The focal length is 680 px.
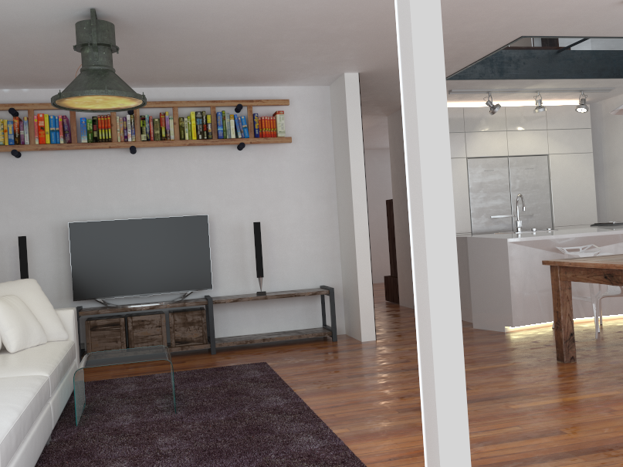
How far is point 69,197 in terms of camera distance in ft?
20.7

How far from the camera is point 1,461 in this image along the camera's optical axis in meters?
2.48

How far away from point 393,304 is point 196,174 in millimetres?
3739

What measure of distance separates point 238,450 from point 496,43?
3.95m

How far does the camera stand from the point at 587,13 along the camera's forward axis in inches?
194

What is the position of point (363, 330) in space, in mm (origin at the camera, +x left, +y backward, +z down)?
(-488, -6371, 904)

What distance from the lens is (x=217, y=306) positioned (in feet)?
21.6

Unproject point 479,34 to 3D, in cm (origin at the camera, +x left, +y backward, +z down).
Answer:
(-131, -530, -155)

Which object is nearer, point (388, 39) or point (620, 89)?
point (388, 39)

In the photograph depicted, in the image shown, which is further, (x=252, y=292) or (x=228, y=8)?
(x=252, y=292)

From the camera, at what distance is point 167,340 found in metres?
6.49

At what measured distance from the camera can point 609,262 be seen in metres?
4.34

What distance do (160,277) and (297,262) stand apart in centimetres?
134

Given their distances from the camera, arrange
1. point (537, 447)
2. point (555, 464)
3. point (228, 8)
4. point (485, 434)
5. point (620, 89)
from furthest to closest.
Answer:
point (620, 89)
point (228, 8)
point (485, 434)
point (537, 447)
point (555, 464)

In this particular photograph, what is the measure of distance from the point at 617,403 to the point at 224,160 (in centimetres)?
416

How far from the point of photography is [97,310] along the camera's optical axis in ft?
19.7

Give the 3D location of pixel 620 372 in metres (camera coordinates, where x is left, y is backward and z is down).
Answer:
(-2.03, -4.48, 0.91)

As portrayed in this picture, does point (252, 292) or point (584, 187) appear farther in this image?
point (584, 187)

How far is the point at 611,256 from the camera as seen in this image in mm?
4921

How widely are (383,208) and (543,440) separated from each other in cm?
975

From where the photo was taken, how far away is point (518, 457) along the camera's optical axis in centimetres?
303

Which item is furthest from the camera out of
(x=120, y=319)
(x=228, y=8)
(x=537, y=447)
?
(x=120, y=319)

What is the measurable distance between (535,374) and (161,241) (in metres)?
3.46
